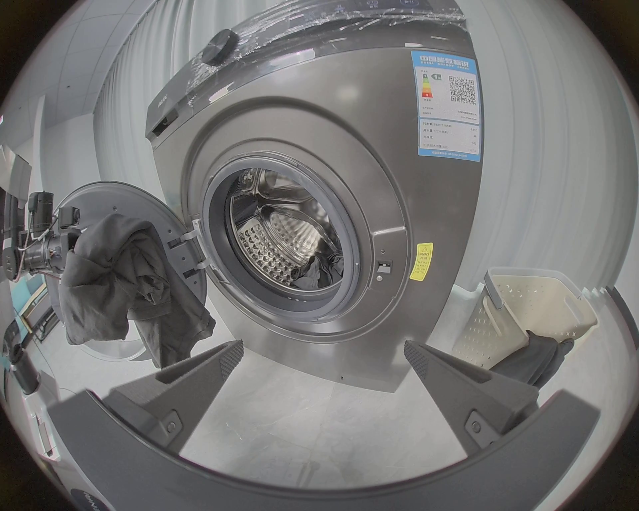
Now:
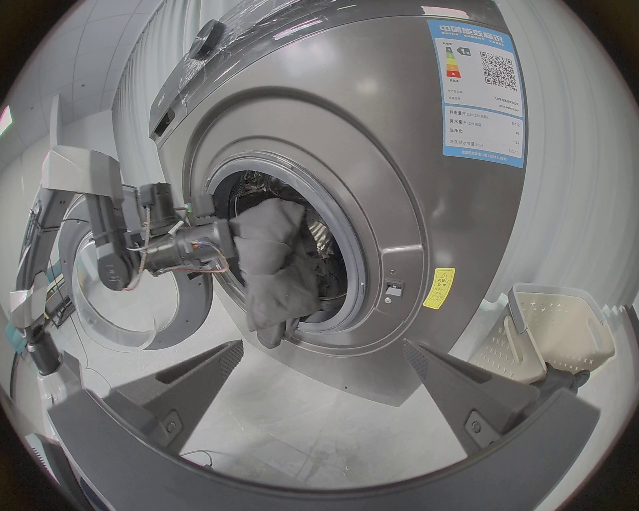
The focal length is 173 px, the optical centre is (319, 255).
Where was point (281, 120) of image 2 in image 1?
[286, 125]
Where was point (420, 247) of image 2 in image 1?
[404, 228]
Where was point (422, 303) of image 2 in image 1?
[409, 277]
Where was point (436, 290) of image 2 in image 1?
[419, 263]
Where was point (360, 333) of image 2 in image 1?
[356, 315]
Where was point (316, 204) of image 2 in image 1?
[317, 195]
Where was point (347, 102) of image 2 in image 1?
[344, 113]
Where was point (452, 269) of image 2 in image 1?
[431, 244]
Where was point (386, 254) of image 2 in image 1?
[376, 236]
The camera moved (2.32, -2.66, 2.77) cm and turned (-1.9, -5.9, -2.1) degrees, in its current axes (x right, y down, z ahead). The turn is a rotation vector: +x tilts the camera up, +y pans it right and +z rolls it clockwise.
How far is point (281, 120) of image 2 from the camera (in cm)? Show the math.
Same point in image 1: (286, 125)
Lens distortion: too large to triangulate
Depth by eye ≈ 14.4 cm
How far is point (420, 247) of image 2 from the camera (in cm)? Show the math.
Same point in image 1: (404, 228)
Lens distortion: too large to triangulate
Depth by eye ≈ 14.6 cm
